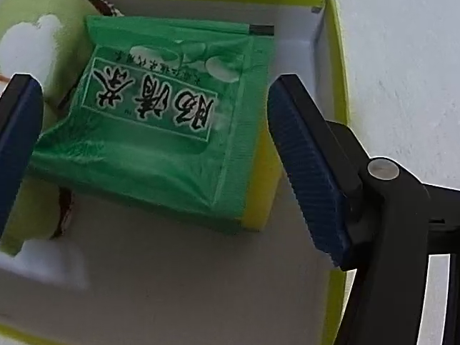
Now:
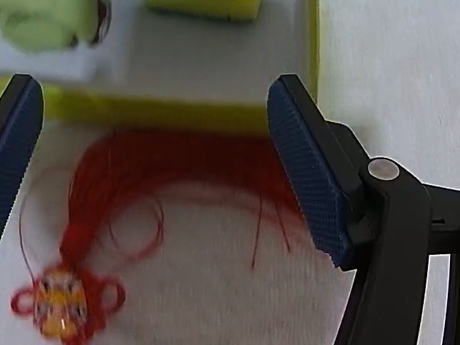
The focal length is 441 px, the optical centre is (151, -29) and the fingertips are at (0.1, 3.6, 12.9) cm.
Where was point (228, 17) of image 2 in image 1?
[227, 219]
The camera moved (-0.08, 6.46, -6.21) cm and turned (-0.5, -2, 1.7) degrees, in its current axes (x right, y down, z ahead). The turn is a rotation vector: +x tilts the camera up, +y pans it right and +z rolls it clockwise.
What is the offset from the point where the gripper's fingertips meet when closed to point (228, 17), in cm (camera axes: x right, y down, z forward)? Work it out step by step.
Same point in image 1: (227, 219)
Lens distortion: too large to triangulate
Depth by eye ≈ 19.9 cm
Right of the camera = (x − centre x) × depth / focal length = (228 − 151) × 19.9 / 441 = 3.5 cm
Down from the camera = (y − centre y) × depth / focal length = (17 − (-29)) × 19.9 / 441 = 2.1 cm
Offset = (right, down, depth) − fingertips = (3.5, 2.1, 19.9) − (0.1, 3.6, 12.9) = (3.4, -1.5, 7.0) cm
Would closing now pinch that exact spot? no
